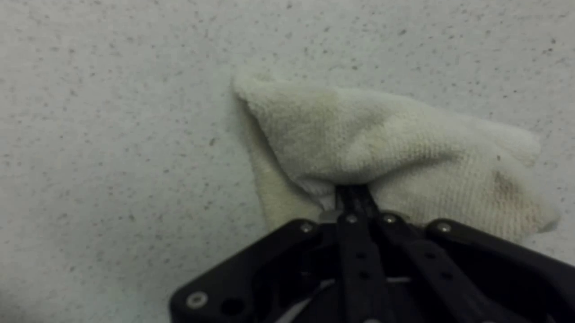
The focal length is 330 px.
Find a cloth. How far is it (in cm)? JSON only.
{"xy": [395, 130], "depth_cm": 14.3}
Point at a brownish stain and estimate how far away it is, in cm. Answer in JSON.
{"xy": [505, 186], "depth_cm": 14.8}
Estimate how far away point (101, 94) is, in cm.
16.3
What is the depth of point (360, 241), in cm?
10.5
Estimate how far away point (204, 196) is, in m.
0.18
